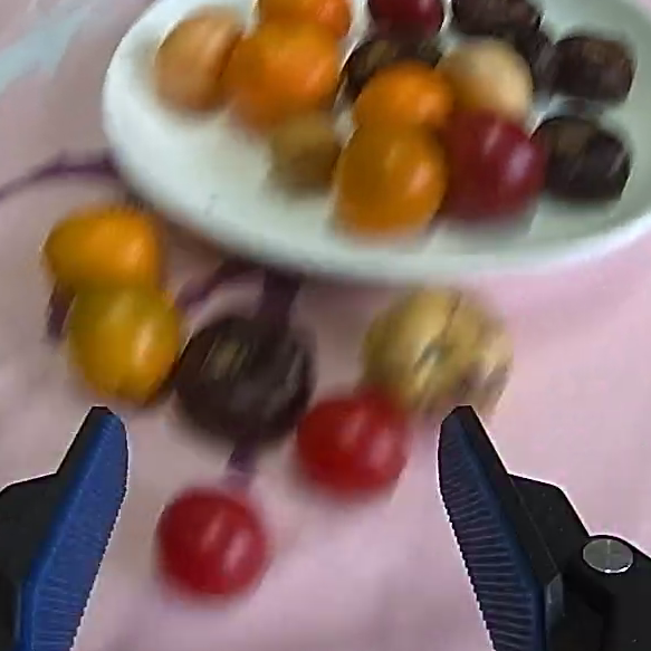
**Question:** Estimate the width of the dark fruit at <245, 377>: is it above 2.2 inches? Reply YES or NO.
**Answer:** NO

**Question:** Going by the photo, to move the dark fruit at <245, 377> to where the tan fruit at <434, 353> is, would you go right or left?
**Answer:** right

